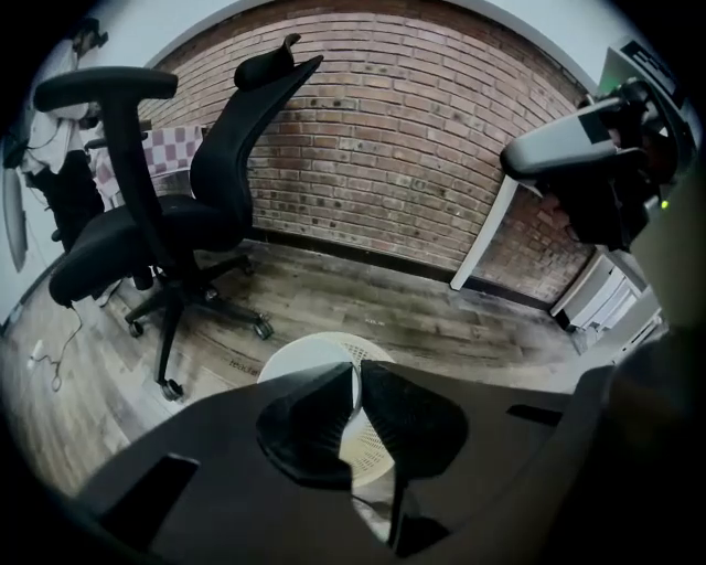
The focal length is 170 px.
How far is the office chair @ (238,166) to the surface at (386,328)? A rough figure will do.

0.73 metres

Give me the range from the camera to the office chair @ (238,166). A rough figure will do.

0.32 metres

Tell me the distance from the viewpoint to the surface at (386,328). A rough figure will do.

0.67 metres

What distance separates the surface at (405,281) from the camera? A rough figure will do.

0.91 metres

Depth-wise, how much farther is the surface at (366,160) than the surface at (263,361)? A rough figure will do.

0.16 metres

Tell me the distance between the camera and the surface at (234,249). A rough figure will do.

0.89 metres

